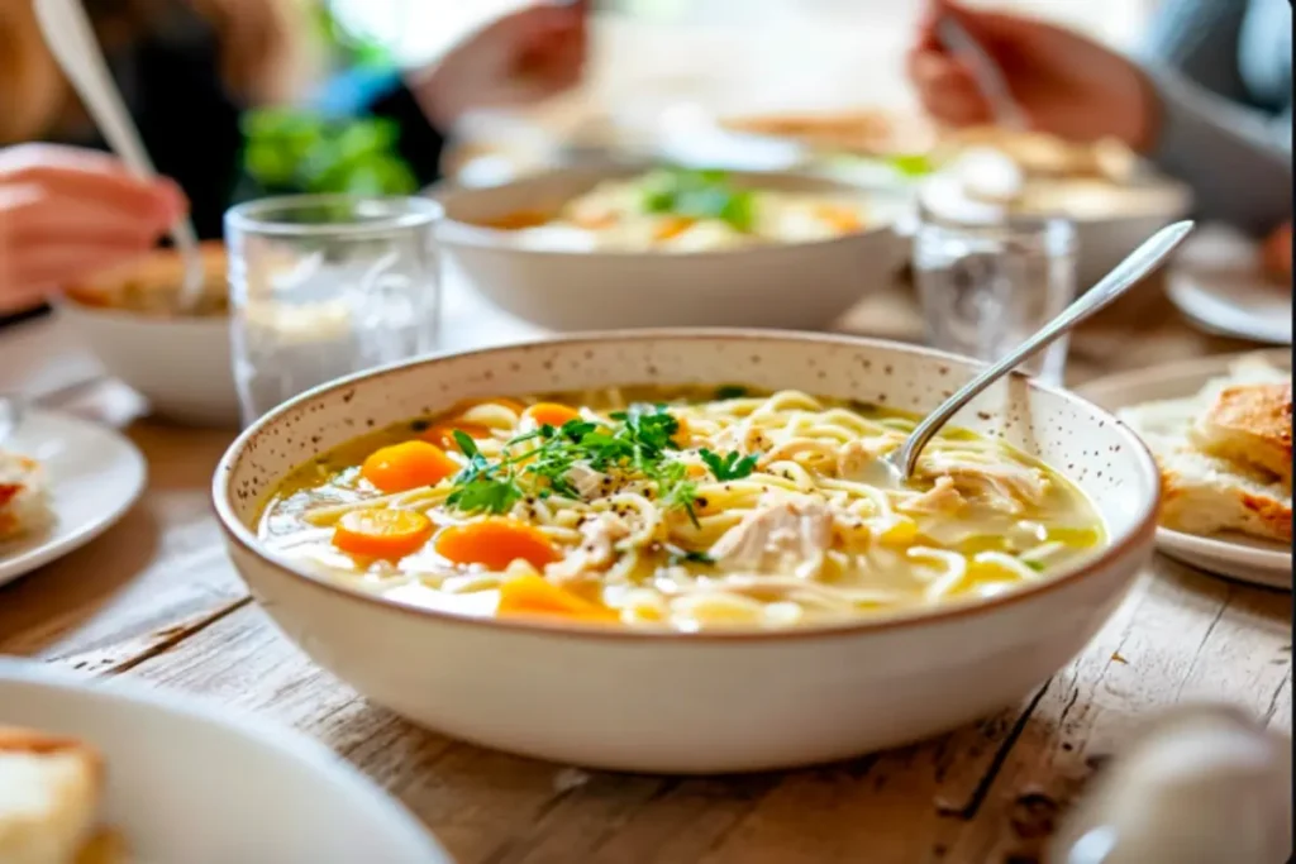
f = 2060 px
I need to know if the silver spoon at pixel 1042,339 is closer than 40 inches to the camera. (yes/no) Yes.
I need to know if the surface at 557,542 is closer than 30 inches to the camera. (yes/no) Yes.
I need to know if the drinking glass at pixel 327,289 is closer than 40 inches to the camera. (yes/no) Yes.
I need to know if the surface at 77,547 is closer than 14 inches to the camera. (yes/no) No.
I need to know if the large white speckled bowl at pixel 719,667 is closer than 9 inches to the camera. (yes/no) No.
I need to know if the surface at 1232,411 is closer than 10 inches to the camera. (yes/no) No.
